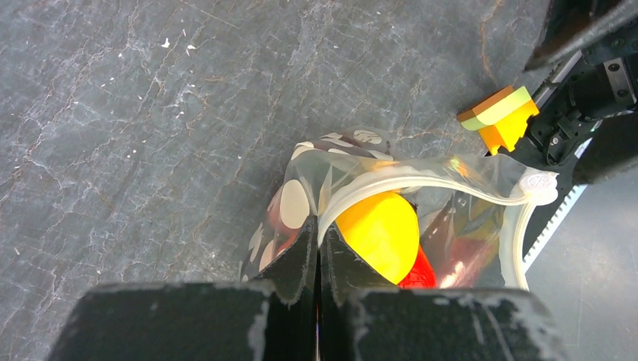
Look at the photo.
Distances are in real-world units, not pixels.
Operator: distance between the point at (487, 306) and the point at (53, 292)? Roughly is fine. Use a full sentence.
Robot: Between the point at (487, 306) and the point at (53, 292), the distance is 15 inches.
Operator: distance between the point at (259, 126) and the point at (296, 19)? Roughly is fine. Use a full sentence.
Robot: Between the point at (259, 126) and the point at (296, 19), the distance is 5 inches.
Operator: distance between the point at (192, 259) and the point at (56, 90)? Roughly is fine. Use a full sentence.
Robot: Between the point at (192, 259) and the point at (56, 90), the distance is 8 inches.
